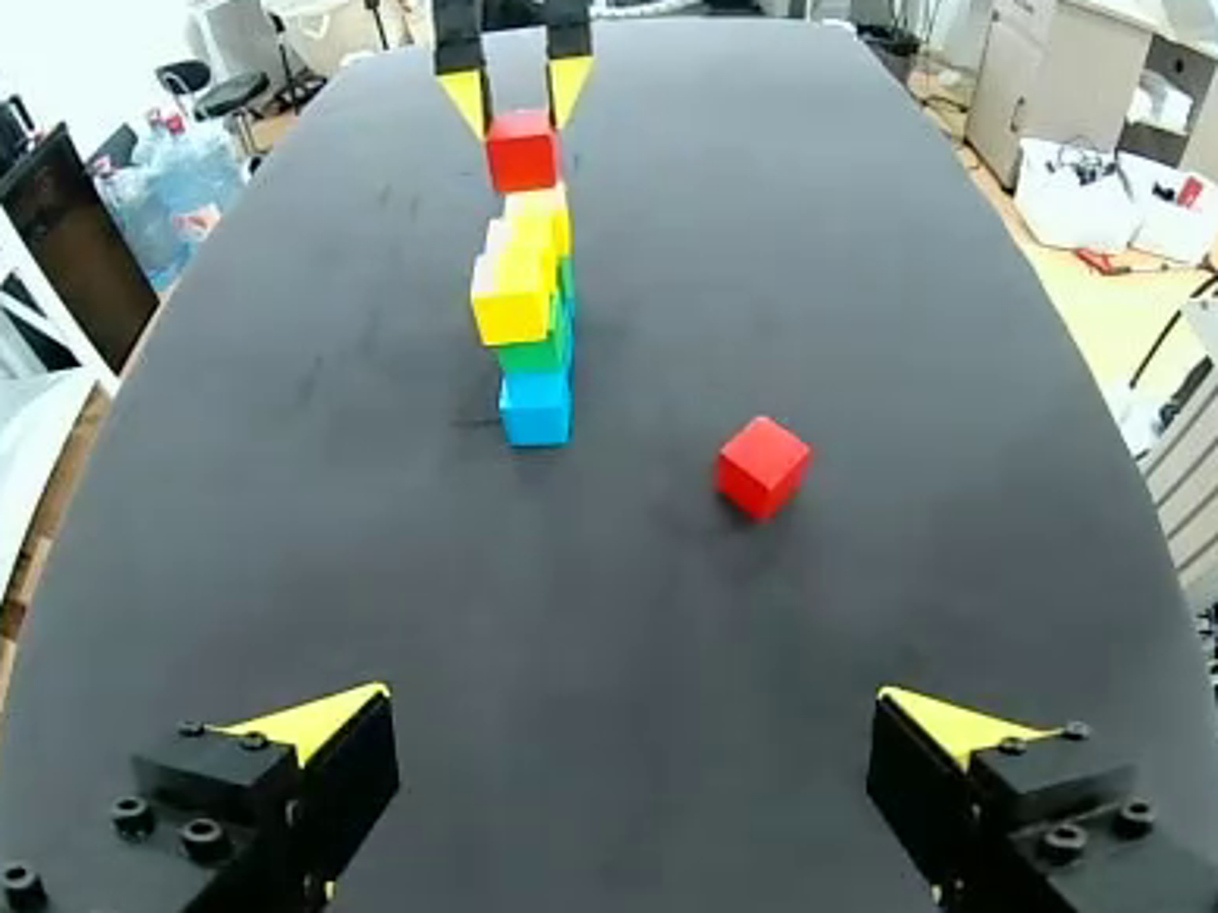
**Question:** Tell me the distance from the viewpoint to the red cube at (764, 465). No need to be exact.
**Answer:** I'd say 29 cm.

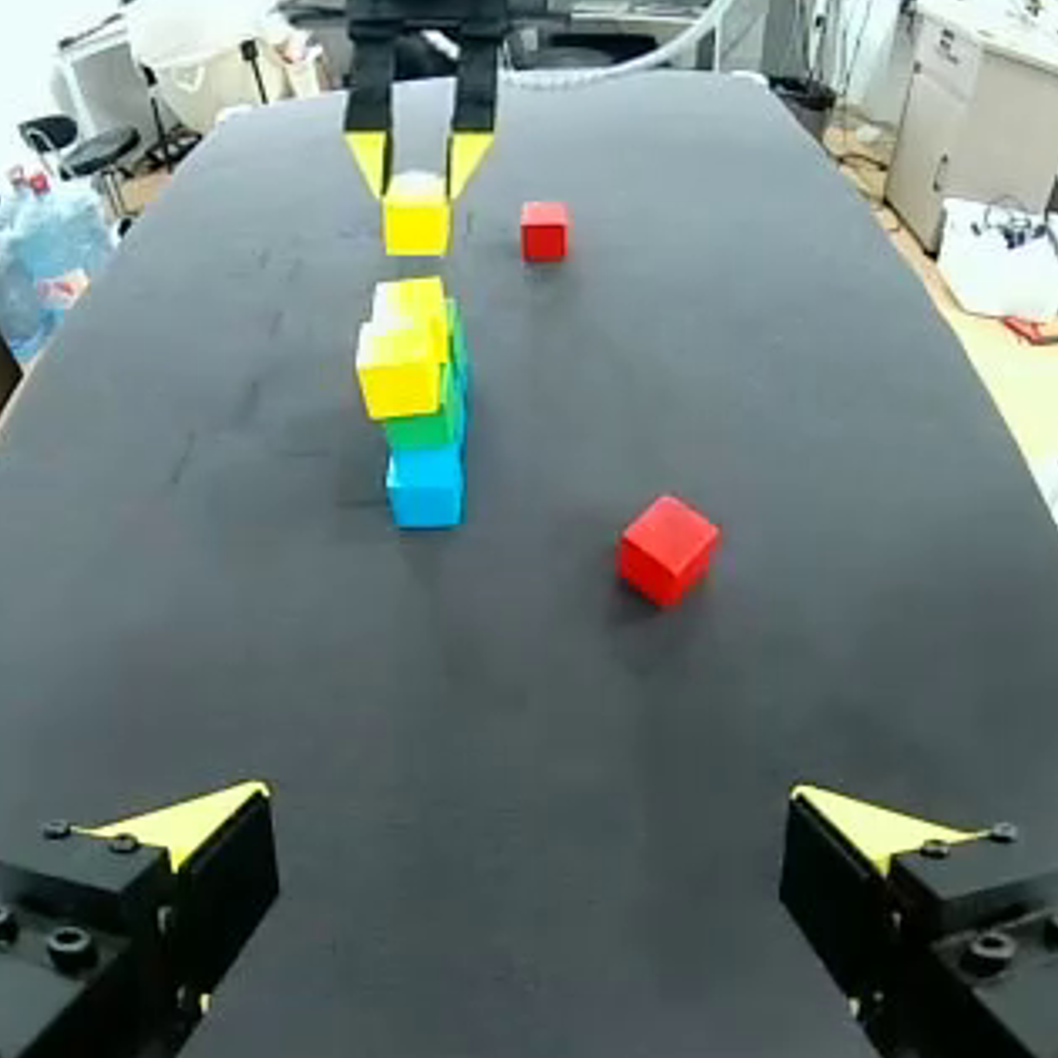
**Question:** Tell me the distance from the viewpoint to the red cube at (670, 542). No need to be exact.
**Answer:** I'd say 29 cm.

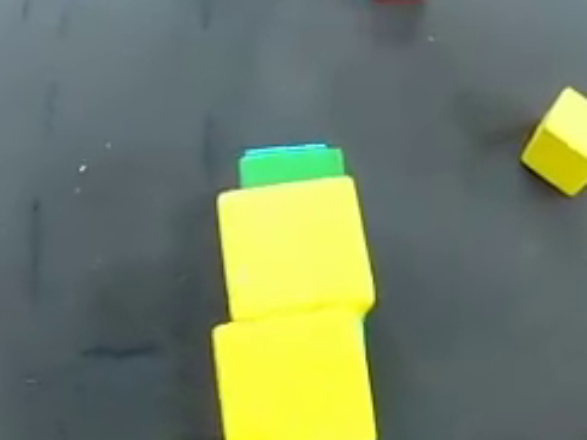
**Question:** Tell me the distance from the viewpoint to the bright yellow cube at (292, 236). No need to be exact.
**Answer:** I'd say 11 cm.

